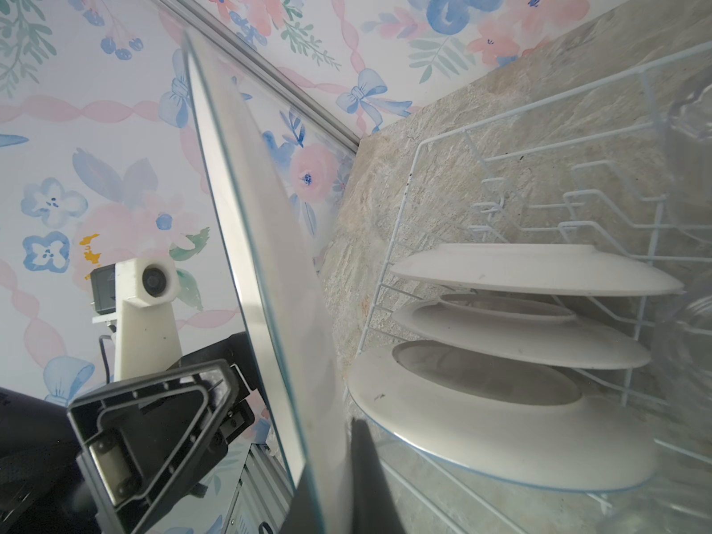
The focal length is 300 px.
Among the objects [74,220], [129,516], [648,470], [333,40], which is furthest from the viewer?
[333,40]

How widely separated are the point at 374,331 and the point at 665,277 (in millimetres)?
359

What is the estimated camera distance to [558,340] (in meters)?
0.192

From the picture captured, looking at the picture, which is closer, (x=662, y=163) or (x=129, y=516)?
(x=129, y=516)

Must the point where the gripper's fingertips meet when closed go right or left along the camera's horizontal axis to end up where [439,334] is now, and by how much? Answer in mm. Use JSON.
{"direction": "right", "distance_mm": 63}

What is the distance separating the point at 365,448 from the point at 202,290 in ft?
1.966

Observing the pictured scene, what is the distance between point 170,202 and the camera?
552mm

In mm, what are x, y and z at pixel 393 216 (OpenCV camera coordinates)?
(67, -89, 565)

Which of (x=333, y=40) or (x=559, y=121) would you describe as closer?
(x=559, y=121)

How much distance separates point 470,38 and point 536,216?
0.967 feet

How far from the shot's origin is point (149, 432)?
14.4 cm

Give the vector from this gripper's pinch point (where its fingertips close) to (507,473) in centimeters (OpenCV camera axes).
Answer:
(7.9, 4.3, 5.5)

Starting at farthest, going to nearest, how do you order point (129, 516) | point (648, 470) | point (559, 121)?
point (559, 121)
point (648, 470)
point (129, 516)

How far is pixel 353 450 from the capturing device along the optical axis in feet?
0.262

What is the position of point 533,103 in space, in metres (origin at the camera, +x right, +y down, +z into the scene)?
(0.231, -0.201, 0.407)

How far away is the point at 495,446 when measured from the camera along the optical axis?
0.157 meters

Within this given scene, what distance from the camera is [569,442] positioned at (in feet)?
0.531

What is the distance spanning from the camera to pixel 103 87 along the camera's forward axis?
0.490 m

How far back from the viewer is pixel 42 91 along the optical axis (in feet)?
1.449

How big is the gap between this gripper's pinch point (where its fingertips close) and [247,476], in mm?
697

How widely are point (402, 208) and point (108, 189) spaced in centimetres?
50.3

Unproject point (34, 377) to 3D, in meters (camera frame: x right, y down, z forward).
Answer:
(-0.499, 0.160, 0.437)

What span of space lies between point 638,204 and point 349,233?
1.524 ft

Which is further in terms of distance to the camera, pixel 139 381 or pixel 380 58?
pixel 380 58

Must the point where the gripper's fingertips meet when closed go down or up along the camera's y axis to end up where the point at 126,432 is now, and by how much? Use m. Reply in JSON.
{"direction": "down", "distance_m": 0.025}

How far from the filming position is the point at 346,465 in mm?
73

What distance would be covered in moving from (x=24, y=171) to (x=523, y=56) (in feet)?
2.524
